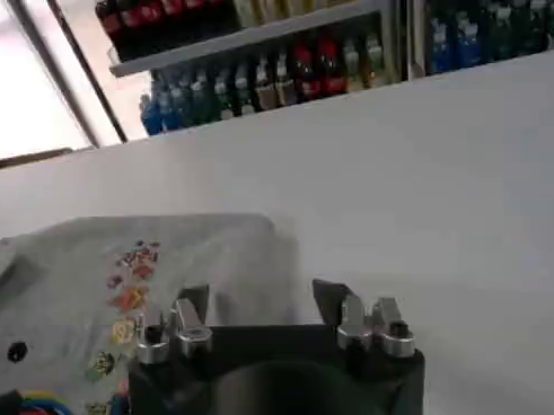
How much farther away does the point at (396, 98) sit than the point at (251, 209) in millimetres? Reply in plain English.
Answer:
Around 91 millimeters, I think.
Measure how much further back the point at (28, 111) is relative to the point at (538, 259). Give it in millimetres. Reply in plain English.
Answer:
About 1824 millimeters.
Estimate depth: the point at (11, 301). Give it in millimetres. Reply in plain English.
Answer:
Somewhere near 299 millimeters.
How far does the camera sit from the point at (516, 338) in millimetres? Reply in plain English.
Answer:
About 202 millimeters.
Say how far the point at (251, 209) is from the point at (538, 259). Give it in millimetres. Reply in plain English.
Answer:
Best guess: 214 millimeters.
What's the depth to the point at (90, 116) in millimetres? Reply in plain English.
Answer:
It's about 2025 millimeters away.
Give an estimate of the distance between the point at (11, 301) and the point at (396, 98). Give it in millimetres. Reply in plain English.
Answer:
Roughly 432 millimeters.
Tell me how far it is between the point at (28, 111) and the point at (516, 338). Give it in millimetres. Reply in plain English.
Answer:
Roughly 2502 millimeters.
